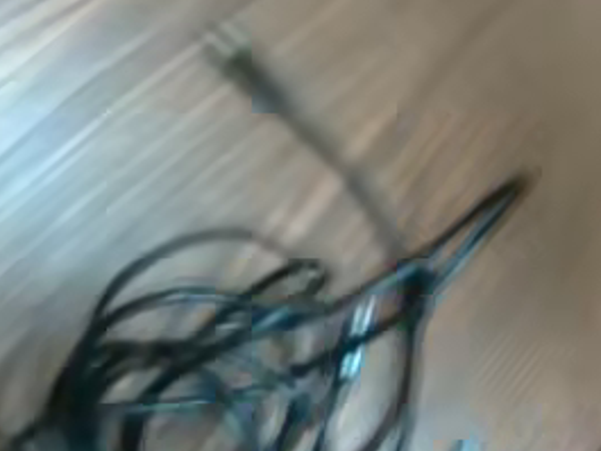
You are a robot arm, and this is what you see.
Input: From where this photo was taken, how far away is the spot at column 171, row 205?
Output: The depth of the spot at column 171, row 205 is 30.0 centimetres.
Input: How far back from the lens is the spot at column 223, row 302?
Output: The spot at column 223, row 302 sits 30.5 centimetres from the camera.
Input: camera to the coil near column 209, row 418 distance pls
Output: From the look of it, the coil near column 209, row 418 is 29.8 centimetres from the camera.
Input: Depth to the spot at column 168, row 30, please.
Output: The distance between the lens and the spot at column 168, row 30 is 30.7 centimetres.
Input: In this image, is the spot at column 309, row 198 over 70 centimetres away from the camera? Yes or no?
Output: No.
